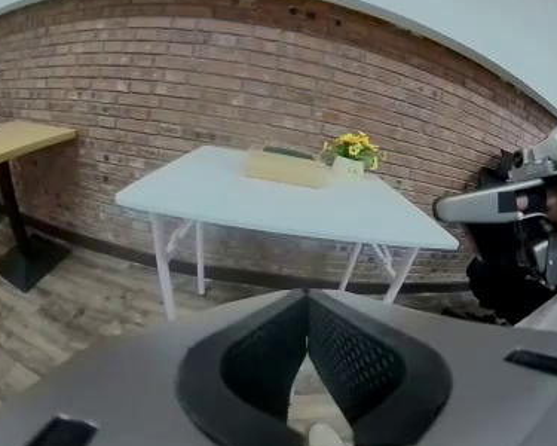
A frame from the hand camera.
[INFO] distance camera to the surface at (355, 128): 894 millimeters.
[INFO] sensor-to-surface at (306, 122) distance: 890 millimeters.
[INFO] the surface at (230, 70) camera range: 796 millimeters.
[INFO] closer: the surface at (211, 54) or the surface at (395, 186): The surface at (211, 54).
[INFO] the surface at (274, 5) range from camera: 659 millimeters.
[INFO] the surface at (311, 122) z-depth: 889 millimeters.
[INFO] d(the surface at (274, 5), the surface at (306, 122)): 528 millimeters.
